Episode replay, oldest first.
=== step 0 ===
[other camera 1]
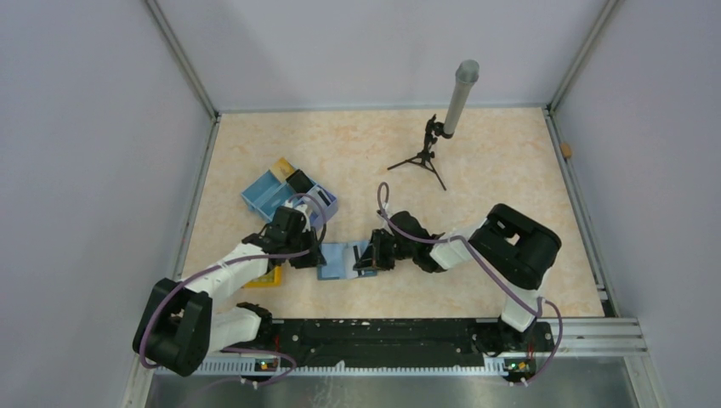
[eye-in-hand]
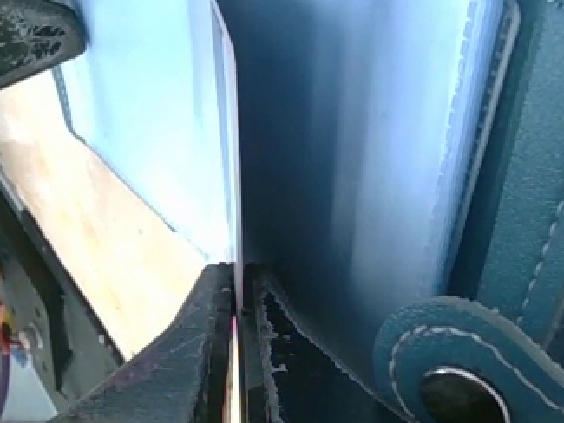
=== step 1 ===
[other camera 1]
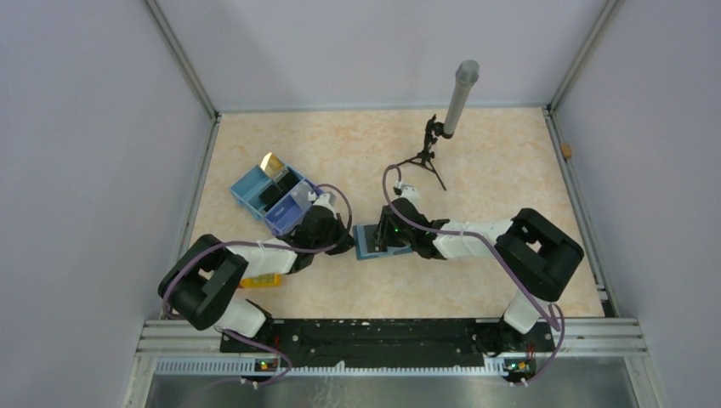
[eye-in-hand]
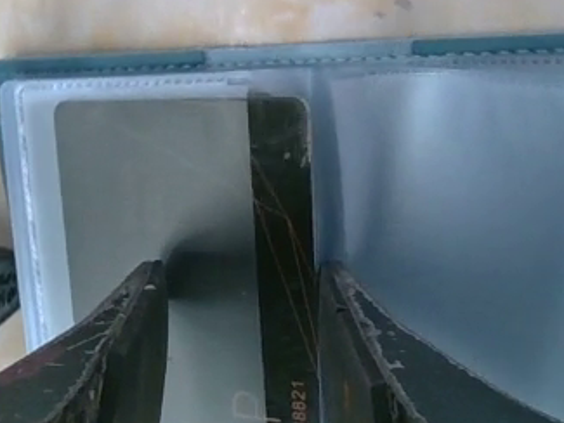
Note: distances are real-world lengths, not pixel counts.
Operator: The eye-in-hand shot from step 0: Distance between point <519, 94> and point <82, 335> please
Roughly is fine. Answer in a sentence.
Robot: Going straight from point <519, 94> to point <82, 335> covers 11 in.
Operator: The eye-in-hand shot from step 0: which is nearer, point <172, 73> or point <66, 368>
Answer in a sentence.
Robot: Between point <172, 73> and point <66, 368>, the lens is nearest to point <172, 73>.
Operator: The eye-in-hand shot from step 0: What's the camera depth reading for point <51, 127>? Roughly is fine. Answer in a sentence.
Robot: The estimated depth of point <51, 127> from the camera is 10 in.
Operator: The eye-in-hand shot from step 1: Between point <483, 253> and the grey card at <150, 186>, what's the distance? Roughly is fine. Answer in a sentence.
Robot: From point <483, 253> to the grey card at <150, 186> it is 3 in.
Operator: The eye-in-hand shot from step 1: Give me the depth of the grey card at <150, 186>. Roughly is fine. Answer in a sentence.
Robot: The grey card at <150, 186> sits 6 in from the camera.
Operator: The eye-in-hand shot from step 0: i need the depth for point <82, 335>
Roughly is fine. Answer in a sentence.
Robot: In camera coordinates, point <82, 335> has a depth of 13 in.
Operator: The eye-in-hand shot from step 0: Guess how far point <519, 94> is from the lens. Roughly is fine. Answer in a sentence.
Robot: The distance between the camera and point <519, 94> comes out to 3 in.
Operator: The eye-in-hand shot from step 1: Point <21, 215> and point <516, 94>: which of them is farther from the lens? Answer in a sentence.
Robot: Between point <21, 215> and point <516, 94>, the more distant from the lens is point <21, 215>.
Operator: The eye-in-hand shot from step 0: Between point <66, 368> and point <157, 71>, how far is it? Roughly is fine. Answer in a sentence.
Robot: A string stretched from point <157, 71> to point <66, 368> would measure 9 in.
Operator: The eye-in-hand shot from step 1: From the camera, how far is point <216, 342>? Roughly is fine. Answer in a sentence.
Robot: Point <216, 342> lies at roughly 6 in from the camera.
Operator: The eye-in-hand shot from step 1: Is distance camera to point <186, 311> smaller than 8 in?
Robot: Yes.
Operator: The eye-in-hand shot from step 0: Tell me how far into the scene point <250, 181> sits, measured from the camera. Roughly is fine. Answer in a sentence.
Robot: The estimated depth of point <250, 181> from the camera is 5 in.
